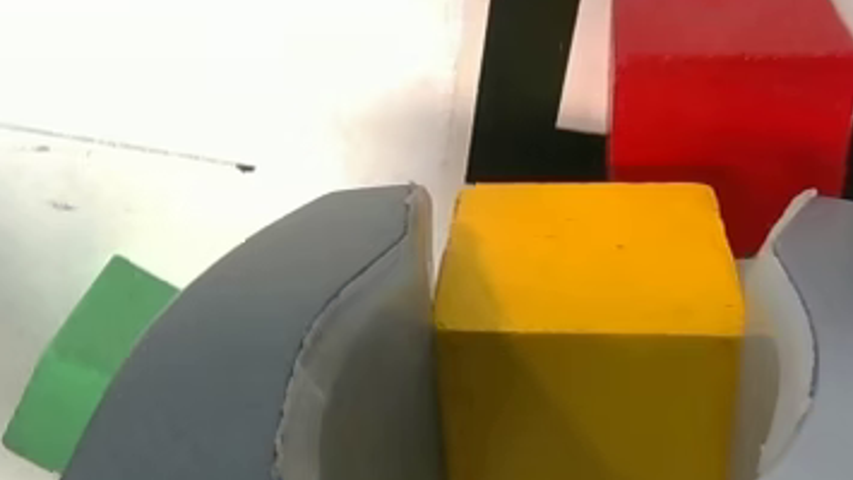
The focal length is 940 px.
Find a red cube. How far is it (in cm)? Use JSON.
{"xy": [734, 70], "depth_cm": 15.4}
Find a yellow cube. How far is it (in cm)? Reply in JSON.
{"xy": [589, 298], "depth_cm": 12.1}
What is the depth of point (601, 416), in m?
0.120
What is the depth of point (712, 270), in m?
0.123
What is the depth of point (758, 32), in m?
0.160
